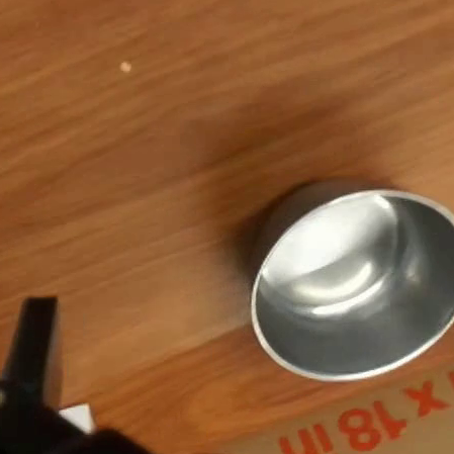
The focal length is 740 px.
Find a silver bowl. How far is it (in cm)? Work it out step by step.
Position in the image: (362, 282)
Opposite edges: (345, 379), (377, 189)
Size in pixels = √((377 - 345)² + (379 - 189)²) = 193 px
Physical size ≈ 10.9 cm
Depth = focal length · physical size / size in pixels = 740 · 10.9 / 193 = 41.8 cm
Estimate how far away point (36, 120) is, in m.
0.38
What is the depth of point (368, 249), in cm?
43.5
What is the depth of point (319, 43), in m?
0.37
